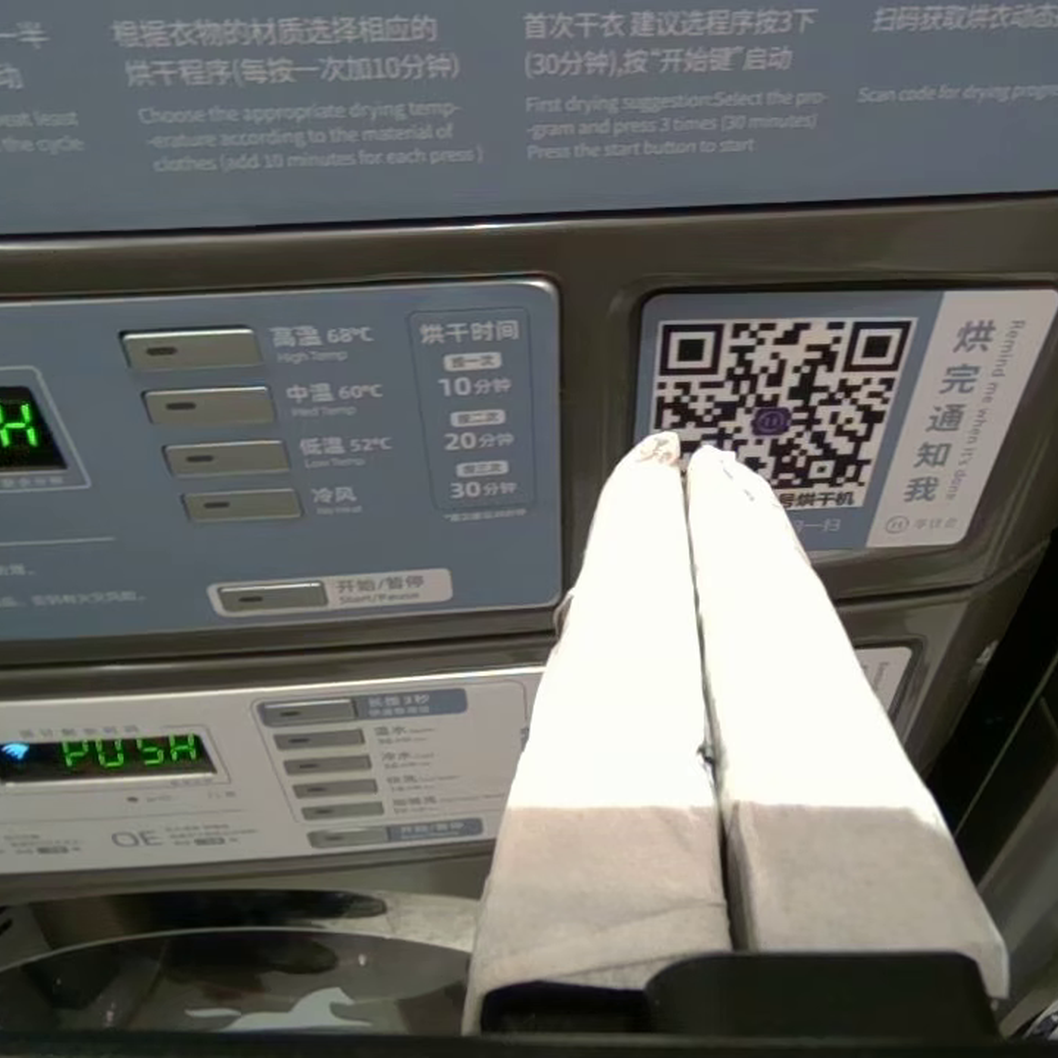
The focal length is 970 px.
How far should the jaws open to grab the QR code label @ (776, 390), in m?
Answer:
That'd be about 0.097 meters.
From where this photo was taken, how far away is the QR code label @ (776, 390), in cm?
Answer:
The QR code label @ (776, 390) sits about 23.3 centimeters away.
